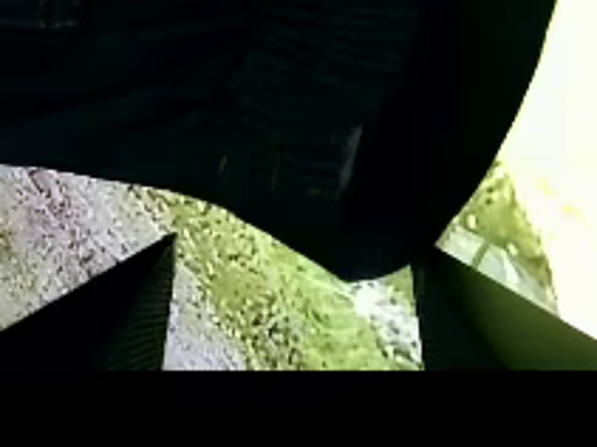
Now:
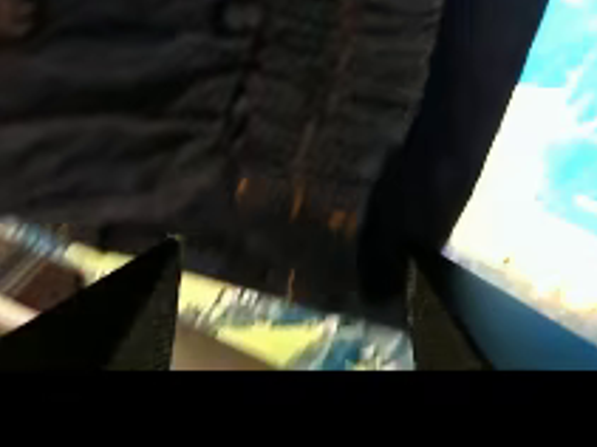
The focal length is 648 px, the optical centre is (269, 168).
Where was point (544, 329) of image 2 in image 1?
on the gripper
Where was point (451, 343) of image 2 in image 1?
on the gripper
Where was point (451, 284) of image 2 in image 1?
on the gripper
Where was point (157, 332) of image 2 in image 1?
on the gripper
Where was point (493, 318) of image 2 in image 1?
on the gripper
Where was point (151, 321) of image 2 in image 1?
on the gripper
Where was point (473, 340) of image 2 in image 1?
on the gripper
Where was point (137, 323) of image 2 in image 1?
on the gripper
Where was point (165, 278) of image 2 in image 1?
on the gripper
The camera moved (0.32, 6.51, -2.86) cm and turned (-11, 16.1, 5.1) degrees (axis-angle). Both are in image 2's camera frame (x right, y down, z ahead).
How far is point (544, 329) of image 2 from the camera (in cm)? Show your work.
In image 1: it moves with the camera, so can't triangulate
Depth by eye: about 11.8 cm
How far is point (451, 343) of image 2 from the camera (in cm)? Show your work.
In image 1: it moves with the camera, so can't triangulate
Depth by eye: about 13.2 cm
